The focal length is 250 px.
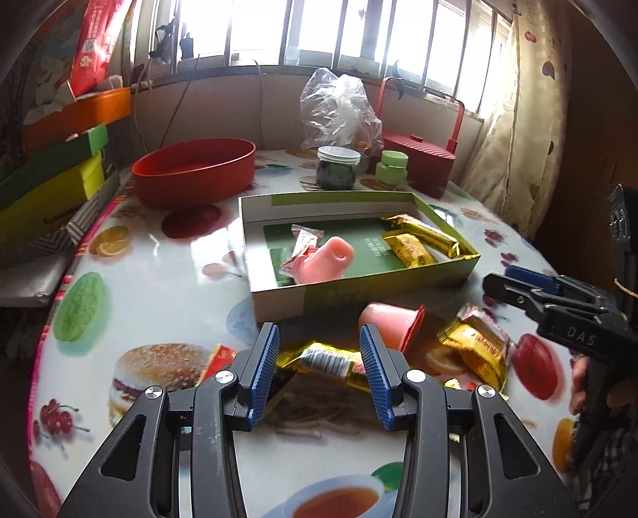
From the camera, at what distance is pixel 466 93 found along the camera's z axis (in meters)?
0.576

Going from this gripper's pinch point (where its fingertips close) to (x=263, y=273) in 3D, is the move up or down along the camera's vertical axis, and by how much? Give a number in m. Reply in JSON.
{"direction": "up", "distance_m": 0.030}

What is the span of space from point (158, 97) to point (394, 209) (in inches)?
24.51

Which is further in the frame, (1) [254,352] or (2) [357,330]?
(2) [357,330]

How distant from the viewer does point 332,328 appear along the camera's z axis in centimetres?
19.3

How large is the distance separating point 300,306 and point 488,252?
309 millimetres

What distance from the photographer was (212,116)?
493 mm

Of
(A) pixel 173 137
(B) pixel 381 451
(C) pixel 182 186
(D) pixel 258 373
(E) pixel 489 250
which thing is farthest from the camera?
(A) pixel 173 137

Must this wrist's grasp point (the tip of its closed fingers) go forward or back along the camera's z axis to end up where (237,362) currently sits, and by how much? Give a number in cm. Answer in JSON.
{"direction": "back", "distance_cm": 4.3}

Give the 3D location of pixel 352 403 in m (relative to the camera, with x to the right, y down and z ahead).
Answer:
(0.024, 0.092, 0.148)

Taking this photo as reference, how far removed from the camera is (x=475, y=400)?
0.061 metres

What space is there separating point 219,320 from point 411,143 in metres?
0.520

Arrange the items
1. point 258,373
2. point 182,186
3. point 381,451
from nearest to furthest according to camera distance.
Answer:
point 258,373 < point 381,451 < point 182,186

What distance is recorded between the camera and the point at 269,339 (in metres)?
0.105

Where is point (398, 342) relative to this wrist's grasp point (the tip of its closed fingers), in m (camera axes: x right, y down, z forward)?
(0.055, 0.015, 0.025)

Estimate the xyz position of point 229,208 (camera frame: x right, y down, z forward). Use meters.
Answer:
(-0.119, -0.080, 0.310)

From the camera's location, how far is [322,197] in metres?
0.298

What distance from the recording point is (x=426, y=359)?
0.580 feet

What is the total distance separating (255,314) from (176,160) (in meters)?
0.407

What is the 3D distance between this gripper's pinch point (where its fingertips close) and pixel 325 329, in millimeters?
63

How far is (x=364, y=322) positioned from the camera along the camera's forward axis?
0.175 m

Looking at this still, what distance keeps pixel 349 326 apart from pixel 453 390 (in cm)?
12.6

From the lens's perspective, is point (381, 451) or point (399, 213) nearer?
point (381, 451)

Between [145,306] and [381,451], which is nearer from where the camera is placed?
[381,451]

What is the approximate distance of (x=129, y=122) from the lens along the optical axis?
15.58 inches

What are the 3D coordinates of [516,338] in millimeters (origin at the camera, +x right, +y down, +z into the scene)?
(219, 77, 195)

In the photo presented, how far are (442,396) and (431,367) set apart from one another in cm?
12.6
